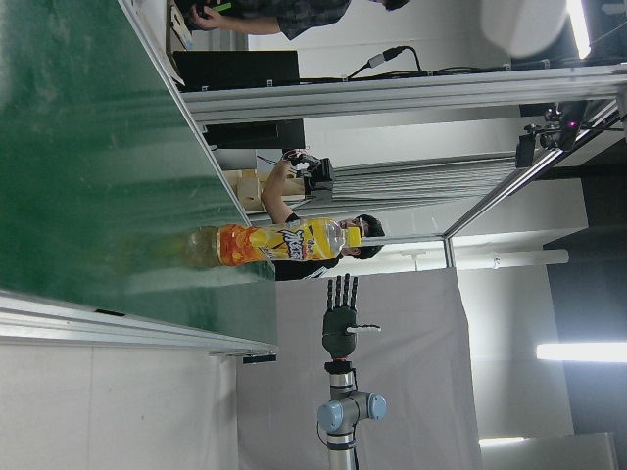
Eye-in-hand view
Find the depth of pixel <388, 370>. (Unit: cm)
Measured from the camera, pixel <388, 370> is 185 centimeters away.
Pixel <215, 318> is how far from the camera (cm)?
In camera coordinates, pixel <215, 318> has a depth of 65 centimeters.
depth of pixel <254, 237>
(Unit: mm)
From the viewpoint of this photo, pixel <254, 237> is 733 millimeters away.
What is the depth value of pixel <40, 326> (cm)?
Pixel <40, 326> sits 24 centimeters from the camera.
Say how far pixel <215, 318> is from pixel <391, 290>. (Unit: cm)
The Euclidean distance from pixel <215, 318> to pixel <391, 290> measures 138 centimeters.
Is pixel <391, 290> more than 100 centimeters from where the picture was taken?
Yes.
